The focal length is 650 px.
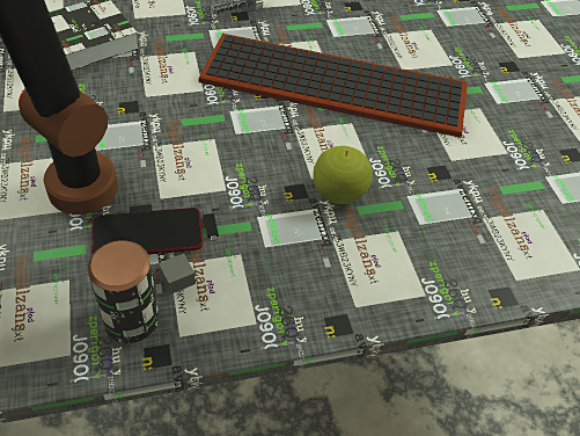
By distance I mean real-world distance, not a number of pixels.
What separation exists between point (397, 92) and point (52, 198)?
56.5 centimetres

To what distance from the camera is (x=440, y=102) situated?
1.06 metres

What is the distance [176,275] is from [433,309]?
326 mm

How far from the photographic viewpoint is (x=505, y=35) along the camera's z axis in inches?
48.13

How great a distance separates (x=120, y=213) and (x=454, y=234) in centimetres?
46.0

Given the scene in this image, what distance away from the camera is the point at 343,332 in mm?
803

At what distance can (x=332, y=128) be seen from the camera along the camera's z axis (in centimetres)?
103.2

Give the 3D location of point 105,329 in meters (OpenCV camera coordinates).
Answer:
(-0.218, 0.132, 0.767)

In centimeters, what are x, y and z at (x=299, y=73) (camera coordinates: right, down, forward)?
(1.5, -24.1, 108.5)

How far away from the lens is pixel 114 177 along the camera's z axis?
893 millimetres

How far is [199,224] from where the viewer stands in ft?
2.89

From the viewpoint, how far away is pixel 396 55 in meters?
1.16

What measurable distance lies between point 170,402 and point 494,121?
1.02 meters

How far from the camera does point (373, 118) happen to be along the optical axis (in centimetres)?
104.8

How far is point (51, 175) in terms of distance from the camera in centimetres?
88.3

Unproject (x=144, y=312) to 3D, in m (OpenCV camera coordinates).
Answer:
(-0.165, 0.106, 0.733)
